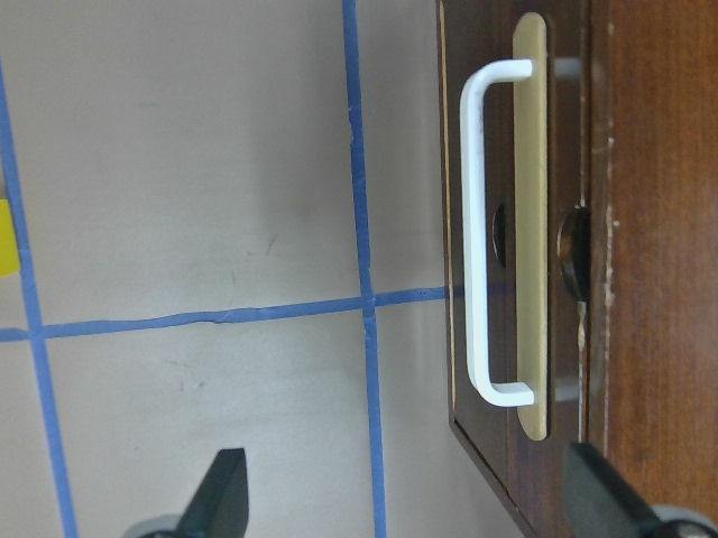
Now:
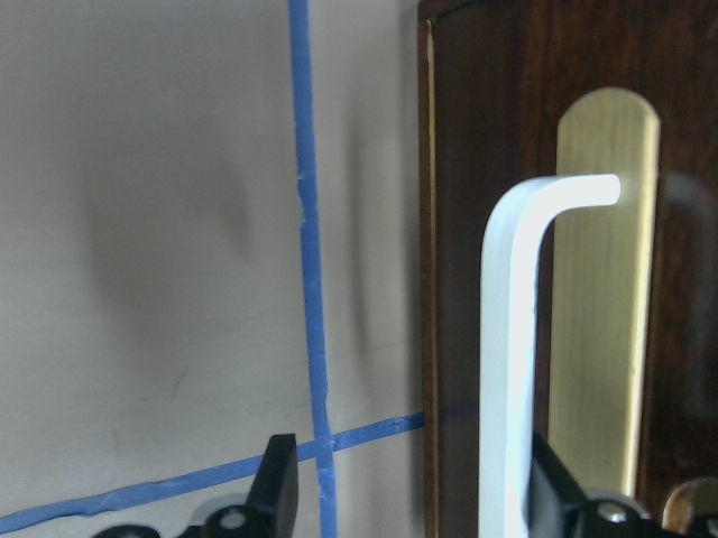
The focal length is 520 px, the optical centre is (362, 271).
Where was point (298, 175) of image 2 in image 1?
[349, 107]
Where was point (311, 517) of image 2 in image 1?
[359, 351]
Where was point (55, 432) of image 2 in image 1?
[199, 267]
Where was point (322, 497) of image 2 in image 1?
[367, 338]
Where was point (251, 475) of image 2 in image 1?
[317, 314]
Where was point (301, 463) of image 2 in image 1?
[350, 311]
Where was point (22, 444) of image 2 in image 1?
[181, 272]
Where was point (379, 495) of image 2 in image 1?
[411, 345]
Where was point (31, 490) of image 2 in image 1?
[186, 301]
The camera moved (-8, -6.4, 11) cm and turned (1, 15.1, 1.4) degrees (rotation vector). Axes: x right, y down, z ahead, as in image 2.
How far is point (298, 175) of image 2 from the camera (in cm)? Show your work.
Same point in image 1: (349, 107)
Lens distortion: small
With the camera's turn undone = (349, 107) rotated by (-1, -15.1, -1.4) degrees = (204, 112)
Disparity in x = 204 − 298 = -94 px
Pixels from centre = 204 − 362 = -158 px
Depth = (focal length × move right − pixels from centre × move ahead) ÷ disparity = (520 × (-8) − (-158) × 11) ÷ (-94) = (-4160 − (-1738)) ÷ (-94) = -2422 ÷ (-94) = 25.8 cm
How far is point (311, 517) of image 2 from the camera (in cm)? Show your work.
Same point in image 1: (359, 351)
Lens distortion: small
With the camera's turn undone = (359, 351) rotated by (-1, -15.1, -1.4) degrees = (220, 365)
Disparity in y = 365 − 517 = -152 px
Pixels from centre = 365 − 271 = 94 px
Depth = (focal length × move down − pixels from centre × move ahead) ÷ disparity = (520 × (-6.4) − 94 × 11) ÷ (-152) = (-3328 − 1034) ÷ (-152) = -4362 ÷ (-152) = 28.7 cm
